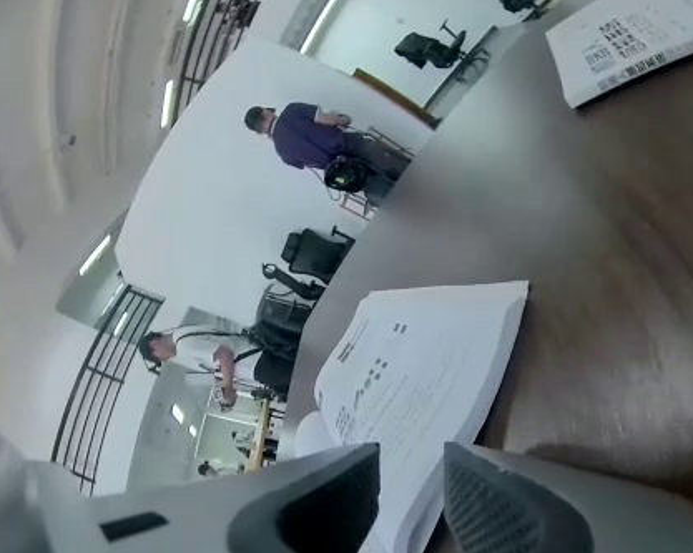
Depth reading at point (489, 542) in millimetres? 47 millimetres.
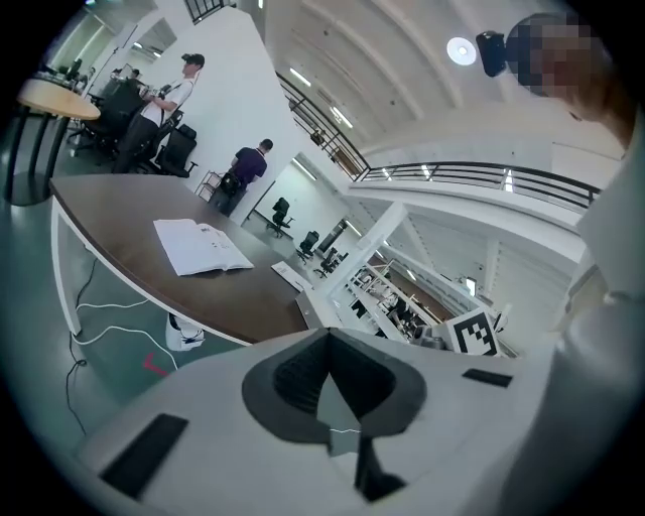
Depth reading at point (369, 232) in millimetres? 2726 millimetres.
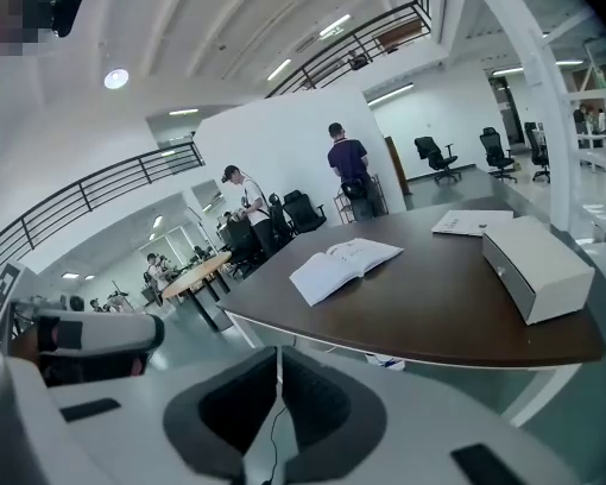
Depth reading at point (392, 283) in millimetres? 476 millimetres.
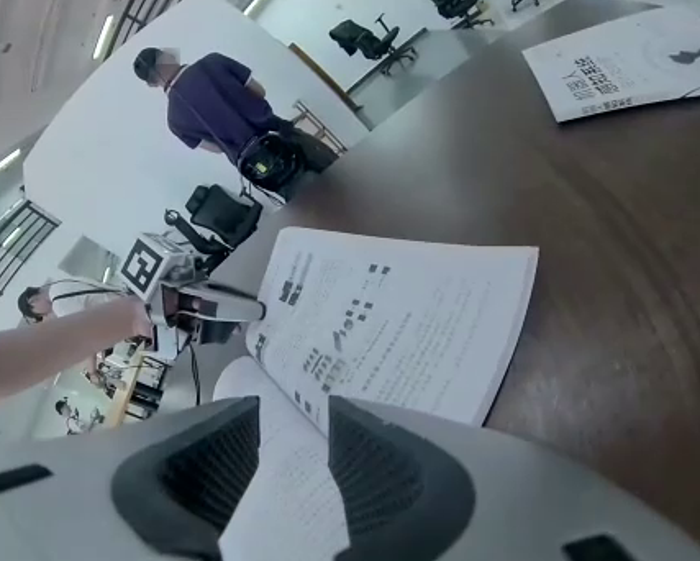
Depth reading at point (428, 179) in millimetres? 282 millimetres.
